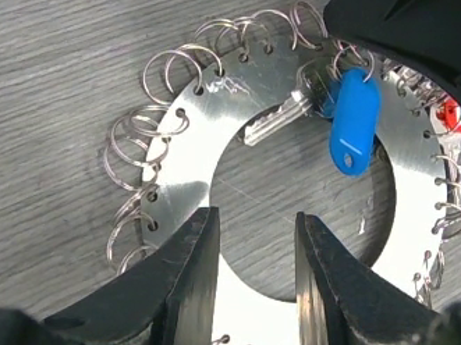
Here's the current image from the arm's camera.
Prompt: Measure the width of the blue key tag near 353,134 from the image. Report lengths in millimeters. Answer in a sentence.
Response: The width across the blue key tag near 353,134 works out to 18 millimeters.

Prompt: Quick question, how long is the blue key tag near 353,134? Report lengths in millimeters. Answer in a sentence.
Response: The overall length of the blue key tag near 353,134 works out to 46 millimeters.

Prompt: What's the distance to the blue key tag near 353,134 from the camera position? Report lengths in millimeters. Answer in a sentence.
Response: By my estimate, the blue key tag near 353,134 is 225 millimeters from the camera.

